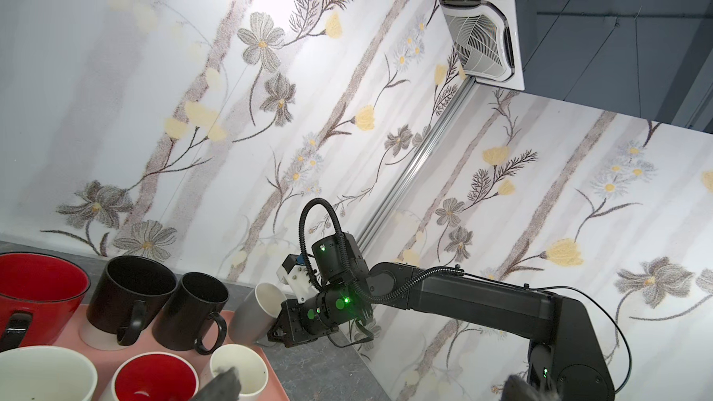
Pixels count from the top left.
Prompt: Would the test x < width / 2 evaluate to true for the handle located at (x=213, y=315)?
(A) no
(B) yes
Response: B

Prompt: Measured horizontally, which side edge of the photo is a longer distance from the mug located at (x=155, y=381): right or left?
(A) right
(B) left
Response: A

Prompt: If the camera swivels sideways, in which direction, left or right, is the mug lost before it is ever centred?
(A) right
(B) left
Response: A

